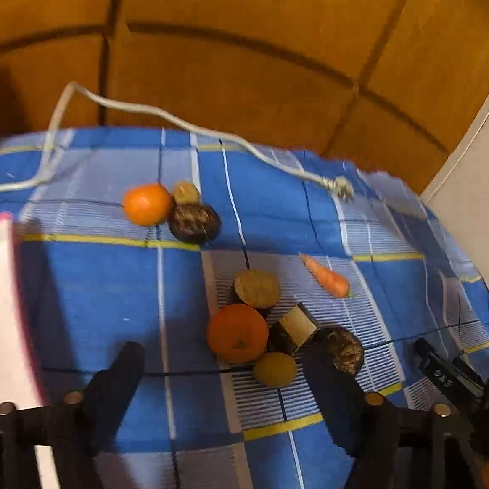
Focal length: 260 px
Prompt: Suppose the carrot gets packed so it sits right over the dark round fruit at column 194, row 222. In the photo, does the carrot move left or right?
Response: left

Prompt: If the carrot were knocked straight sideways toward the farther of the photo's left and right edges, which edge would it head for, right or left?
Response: left

